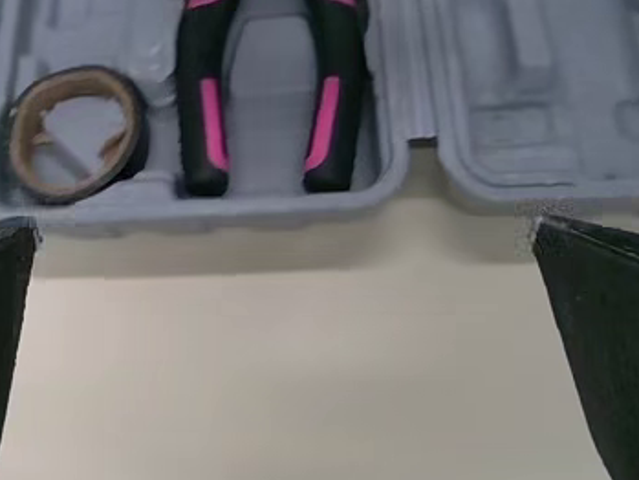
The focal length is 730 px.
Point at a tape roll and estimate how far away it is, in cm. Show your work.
Location: (125, 151)
Opposite edges: (9, 156), (145, 111)
Size in the image = sqrt((145 - 9)**2 + (156 - 111)**2) = 143 px
Actual size ~ 4.1 cm
Depth = focal length * actual size / size in the image = 730 * 4.1 / 143 = 20.9 cm
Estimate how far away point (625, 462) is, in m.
0.079
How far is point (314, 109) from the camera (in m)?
0.196
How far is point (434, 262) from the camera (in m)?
0.189
